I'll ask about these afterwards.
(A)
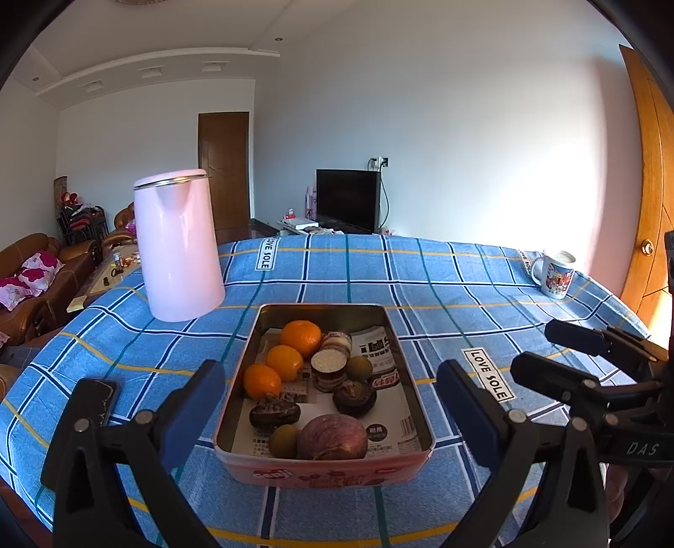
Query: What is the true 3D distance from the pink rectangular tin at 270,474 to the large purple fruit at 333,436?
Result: 2.1 in
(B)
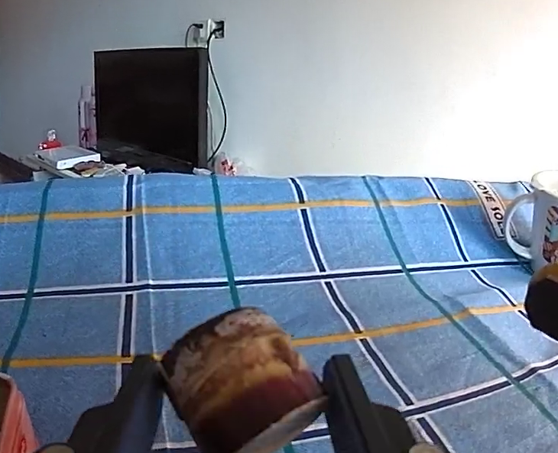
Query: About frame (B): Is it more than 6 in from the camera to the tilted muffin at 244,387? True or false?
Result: false
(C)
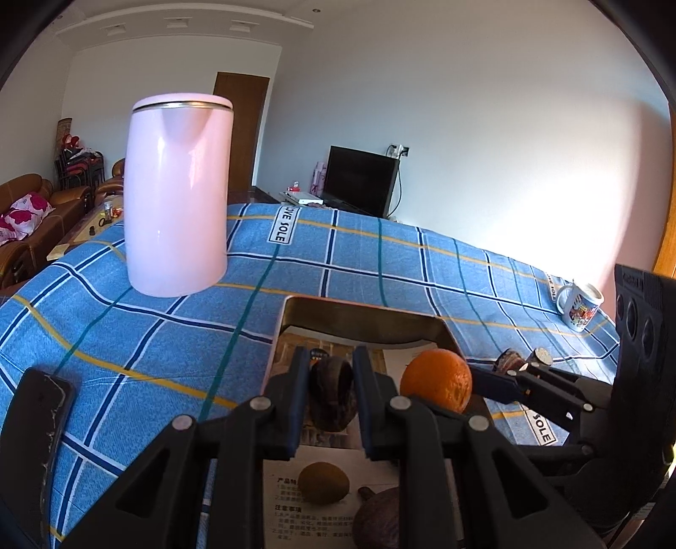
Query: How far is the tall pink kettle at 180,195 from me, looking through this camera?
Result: 8.2 in
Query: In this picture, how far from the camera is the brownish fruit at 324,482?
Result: 4.3 in
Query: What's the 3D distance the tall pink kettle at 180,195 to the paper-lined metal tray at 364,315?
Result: 8.3 in
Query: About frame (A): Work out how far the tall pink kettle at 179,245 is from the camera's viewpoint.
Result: 12.1 in
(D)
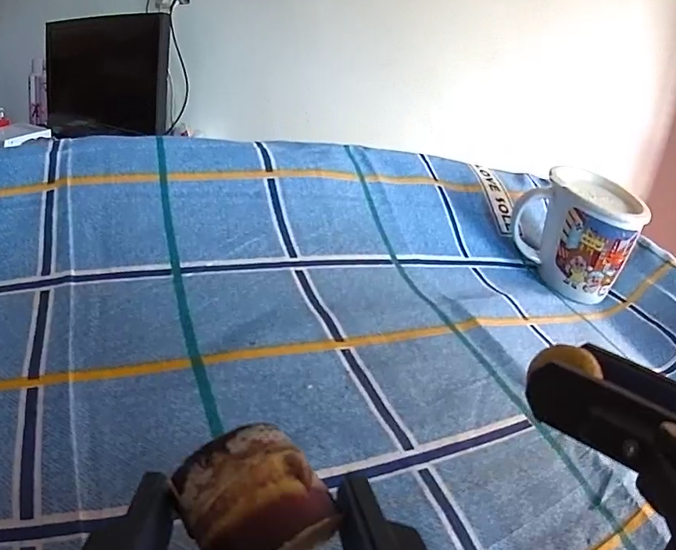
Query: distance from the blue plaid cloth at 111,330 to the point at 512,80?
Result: 43.3 in
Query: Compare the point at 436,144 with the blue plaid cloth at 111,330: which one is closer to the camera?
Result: the blue plaid cloth at 111,330
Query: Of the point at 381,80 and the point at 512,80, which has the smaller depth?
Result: the point at 512,80
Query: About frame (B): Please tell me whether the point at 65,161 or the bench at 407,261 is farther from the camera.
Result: the point at 65,161
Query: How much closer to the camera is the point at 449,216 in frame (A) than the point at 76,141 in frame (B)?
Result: 48.1 in
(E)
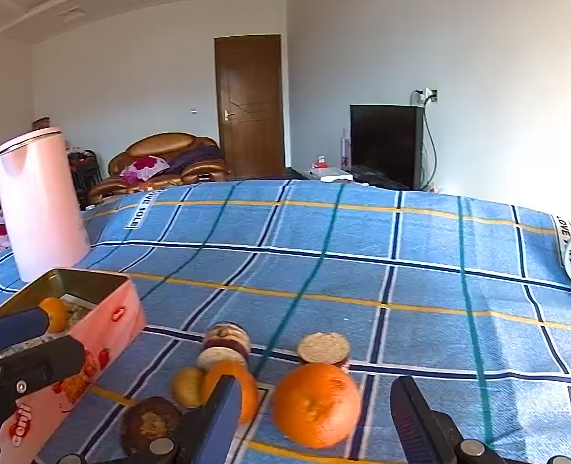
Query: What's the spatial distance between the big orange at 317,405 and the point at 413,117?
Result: 61.8 in
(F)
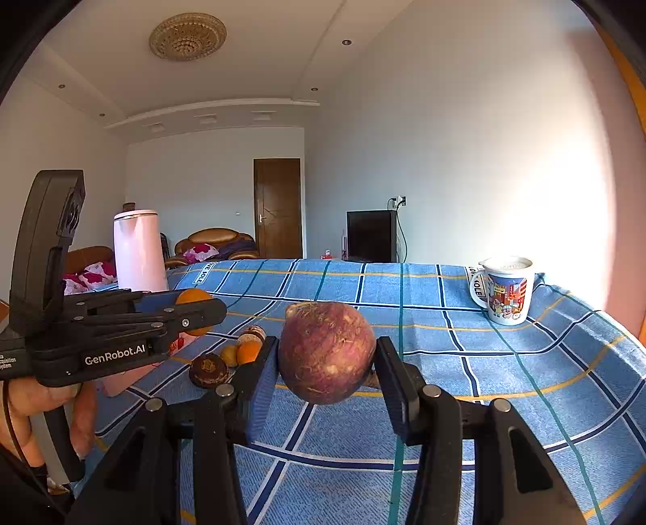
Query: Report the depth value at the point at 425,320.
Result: 14.2 in
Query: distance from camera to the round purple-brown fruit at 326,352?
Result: 3.8 in
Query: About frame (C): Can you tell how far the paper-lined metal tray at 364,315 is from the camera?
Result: 9.0 in
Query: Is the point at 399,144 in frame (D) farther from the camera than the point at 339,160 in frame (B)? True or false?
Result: false
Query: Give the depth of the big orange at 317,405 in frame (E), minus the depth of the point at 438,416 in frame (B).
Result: -3.7 in
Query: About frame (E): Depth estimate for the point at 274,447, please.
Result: 6.0 in
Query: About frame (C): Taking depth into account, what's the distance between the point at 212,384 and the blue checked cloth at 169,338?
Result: 2.6 in
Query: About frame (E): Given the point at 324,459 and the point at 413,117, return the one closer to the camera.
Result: the point at 324,459
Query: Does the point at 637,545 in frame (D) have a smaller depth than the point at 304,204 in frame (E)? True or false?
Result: true
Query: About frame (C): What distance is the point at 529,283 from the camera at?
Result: 17.4 in
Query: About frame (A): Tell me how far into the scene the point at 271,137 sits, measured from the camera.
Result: 125.4 in
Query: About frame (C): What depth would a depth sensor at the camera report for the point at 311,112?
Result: 95.5 in
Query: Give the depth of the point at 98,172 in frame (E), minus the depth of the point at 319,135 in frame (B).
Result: 84.3 in
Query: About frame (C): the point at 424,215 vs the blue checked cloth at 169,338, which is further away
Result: the point at 424,215
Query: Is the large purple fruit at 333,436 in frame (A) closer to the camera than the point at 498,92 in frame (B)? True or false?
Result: true
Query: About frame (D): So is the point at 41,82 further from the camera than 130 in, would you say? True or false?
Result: false
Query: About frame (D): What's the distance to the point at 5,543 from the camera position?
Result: 4.4 in
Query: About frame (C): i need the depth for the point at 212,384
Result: 6.7 in
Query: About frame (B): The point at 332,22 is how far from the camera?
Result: 53.7 in
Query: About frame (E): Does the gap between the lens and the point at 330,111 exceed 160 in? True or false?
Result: false
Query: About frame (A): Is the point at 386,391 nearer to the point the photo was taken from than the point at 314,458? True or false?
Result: false
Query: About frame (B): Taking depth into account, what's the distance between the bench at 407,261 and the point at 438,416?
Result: 7.7 in
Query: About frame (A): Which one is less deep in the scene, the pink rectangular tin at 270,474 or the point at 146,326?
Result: the pink rectangular tin at 270,474
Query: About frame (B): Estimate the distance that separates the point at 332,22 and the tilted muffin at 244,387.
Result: 57.0 in
